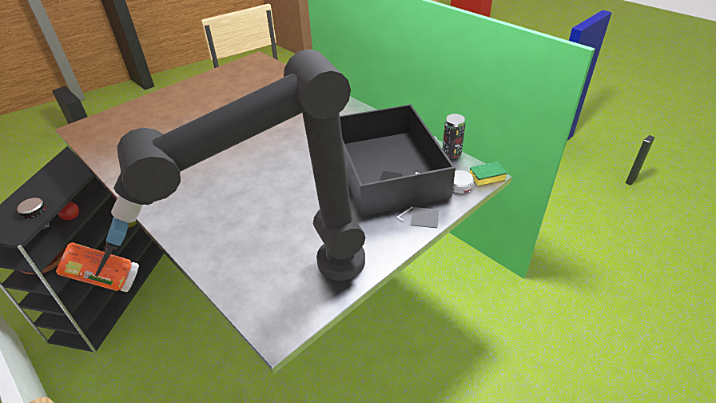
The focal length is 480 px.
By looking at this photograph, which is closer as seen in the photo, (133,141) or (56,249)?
(133,141)

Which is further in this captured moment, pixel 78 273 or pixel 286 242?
pixel 286 242

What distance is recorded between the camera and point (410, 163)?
5.525ft

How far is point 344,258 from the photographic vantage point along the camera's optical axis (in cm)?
126.1

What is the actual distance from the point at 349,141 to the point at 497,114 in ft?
2.11

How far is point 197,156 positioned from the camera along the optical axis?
93.6 cm

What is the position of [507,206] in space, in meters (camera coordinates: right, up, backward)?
(0.673, -0.023, -2.180)

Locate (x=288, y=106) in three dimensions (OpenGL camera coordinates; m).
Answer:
(-0.135, 0.185, -0.944)

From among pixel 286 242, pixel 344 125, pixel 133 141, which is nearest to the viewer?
pixel 133 141

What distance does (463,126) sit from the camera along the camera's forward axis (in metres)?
1.62

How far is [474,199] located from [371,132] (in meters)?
0.48

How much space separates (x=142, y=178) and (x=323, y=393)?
52.49 inches

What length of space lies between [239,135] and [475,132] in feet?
4.57

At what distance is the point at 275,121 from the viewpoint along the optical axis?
954mm

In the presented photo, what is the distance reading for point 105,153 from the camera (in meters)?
1.79

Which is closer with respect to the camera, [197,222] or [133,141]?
[133,141]

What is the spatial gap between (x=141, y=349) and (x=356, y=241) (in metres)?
1.38

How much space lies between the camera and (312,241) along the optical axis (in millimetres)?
1420

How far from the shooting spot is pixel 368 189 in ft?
4.70

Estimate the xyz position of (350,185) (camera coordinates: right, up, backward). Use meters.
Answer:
(-0.025, 0.051, -1.586)

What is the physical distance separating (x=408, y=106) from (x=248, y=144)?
0.61 metres

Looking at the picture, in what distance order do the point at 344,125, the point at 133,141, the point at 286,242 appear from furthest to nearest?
the point at 344,125 > the point at 286,242 > the point at 133,141

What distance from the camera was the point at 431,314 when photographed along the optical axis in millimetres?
2192
